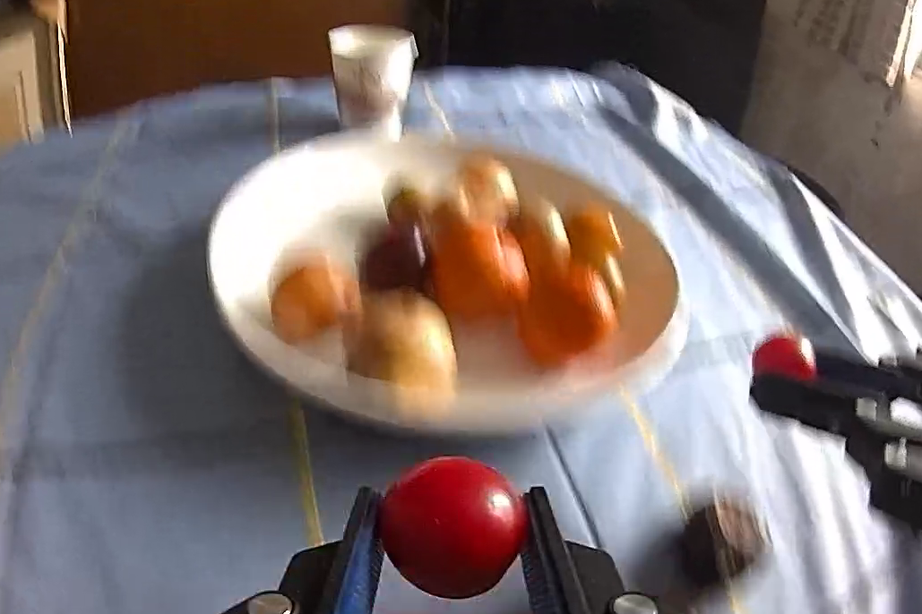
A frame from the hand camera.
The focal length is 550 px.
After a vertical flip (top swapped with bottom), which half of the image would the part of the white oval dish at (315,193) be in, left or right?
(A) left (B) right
A
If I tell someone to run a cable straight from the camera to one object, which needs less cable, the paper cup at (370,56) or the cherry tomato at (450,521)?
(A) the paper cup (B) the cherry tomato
B
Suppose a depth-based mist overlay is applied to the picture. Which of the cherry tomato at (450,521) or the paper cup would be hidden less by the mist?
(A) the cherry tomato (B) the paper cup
A
